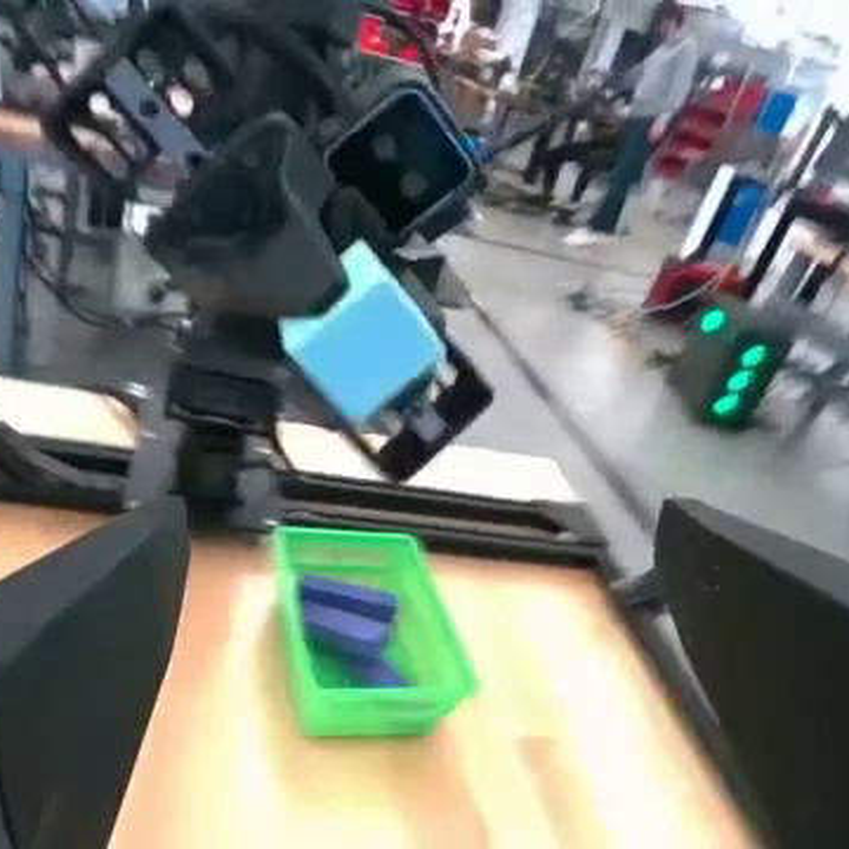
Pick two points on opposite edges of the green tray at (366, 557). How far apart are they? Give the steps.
Real size ~ 11.6 cm
Edges: (284, 637), (449, 621)
Size in the image = sqrt((449 - 284)**2 + (637 - 621)**2) = 166 px
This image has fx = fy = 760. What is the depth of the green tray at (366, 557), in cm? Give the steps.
Distance from the camera = focal length * real size / size in the image = 760 * 11.6 / 166 = 53.1 cm
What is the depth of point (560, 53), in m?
4.894
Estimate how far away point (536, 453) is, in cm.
270.7
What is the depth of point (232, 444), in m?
0.616
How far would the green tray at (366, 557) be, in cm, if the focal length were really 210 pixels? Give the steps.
Distance from the camera = focal length * real size / size in the image = 210 * 11.6 / 166 = 14.7 cm
